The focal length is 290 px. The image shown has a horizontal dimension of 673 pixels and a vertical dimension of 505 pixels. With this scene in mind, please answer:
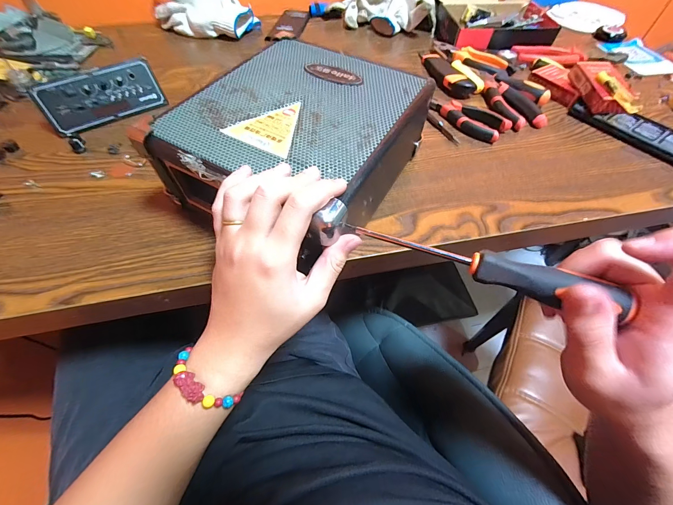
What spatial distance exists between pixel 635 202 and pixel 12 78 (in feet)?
2.875

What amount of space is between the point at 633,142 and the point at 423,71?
13.09 inches

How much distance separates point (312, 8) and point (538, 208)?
0.642 meters

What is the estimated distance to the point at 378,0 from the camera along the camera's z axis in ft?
2.082

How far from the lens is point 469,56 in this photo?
0.528 metres

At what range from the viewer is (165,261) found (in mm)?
301

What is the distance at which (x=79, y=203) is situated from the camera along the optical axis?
1.113 feet

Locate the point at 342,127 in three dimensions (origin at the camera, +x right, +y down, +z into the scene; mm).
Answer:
(5, -118, 278)

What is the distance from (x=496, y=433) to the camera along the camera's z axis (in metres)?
0.346

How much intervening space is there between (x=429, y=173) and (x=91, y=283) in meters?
0.392

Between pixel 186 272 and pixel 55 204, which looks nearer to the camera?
pixel 186 272

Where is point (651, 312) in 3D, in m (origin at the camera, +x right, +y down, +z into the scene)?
(0.179, 0.034, 0.167)

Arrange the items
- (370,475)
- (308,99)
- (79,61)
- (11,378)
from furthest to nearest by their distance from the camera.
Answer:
(11,378) → (79,61) → (308,99) → (370,475)

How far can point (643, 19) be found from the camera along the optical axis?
86.0 centimetres

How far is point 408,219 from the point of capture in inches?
13.27

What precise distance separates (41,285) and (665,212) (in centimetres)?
118.0

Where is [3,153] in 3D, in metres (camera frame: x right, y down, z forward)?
(-0.424, -0.126, 0.375)

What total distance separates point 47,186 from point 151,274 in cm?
19.8

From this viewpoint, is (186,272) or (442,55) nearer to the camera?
(186,272)

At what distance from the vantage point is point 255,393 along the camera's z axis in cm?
30.8

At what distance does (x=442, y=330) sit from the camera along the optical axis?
39.36 inches

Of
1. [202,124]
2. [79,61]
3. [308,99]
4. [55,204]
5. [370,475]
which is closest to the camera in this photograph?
[370,475]
